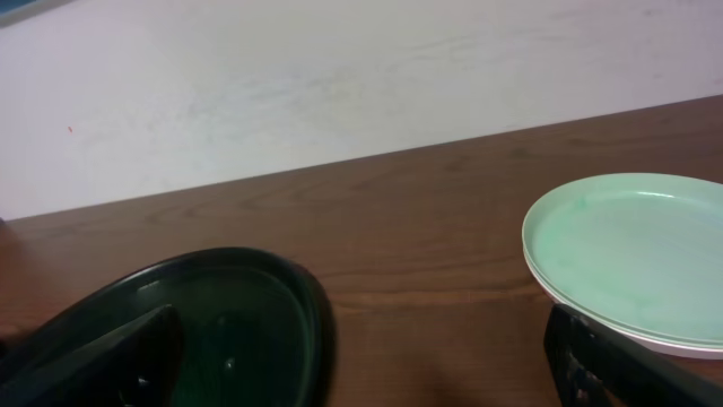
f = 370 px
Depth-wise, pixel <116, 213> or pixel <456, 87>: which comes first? pixel <456, 87>
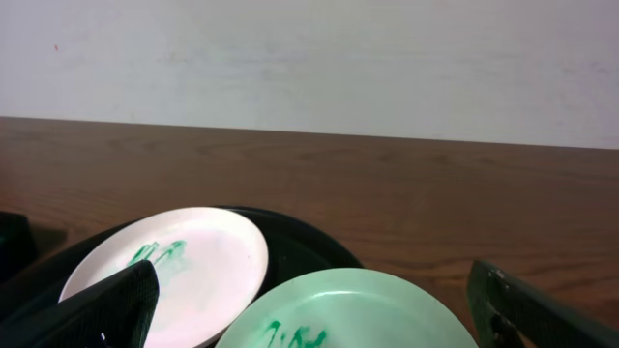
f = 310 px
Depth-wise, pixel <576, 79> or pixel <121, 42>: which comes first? pixel <576, 79>
